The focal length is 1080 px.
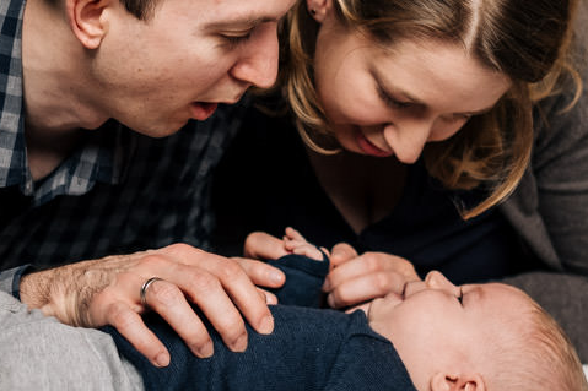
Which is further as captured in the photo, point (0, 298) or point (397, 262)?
point (397, 262)

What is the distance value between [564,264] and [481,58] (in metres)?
0.50

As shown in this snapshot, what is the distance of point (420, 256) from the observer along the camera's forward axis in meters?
1.70

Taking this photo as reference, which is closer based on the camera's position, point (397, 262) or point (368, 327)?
point (368, 327)

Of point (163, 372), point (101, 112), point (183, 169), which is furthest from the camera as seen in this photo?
point (183, 169)

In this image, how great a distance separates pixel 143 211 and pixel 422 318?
505mm

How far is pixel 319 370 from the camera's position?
1.10m

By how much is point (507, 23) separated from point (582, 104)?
1.08 feet

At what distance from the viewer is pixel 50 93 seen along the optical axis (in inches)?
50.7

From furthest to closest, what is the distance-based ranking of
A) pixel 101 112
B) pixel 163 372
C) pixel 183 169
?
pixel 183 169 > pixel 101 112 > pixel 163 372

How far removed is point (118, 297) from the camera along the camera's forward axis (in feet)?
3.65

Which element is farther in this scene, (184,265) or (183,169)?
(183,169)

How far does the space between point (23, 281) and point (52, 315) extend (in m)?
0.08

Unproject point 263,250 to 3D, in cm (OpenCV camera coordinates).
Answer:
(-4, 7, 145)

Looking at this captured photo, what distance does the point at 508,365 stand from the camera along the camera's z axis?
47.0 inches

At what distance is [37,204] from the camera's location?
4.46 feet

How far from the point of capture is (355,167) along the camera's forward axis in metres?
1.74

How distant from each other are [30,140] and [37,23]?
18 cm

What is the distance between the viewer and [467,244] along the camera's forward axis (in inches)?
67.3

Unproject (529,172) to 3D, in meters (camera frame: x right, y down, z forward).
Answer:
(0.34, -0.03, 1.59)

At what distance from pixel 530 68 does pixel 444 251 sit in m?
0.44

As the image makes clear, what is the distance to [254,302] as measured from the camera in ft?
3.64

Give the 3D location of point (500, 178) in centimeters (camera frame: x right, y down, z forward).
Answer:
(29, -2, 153)
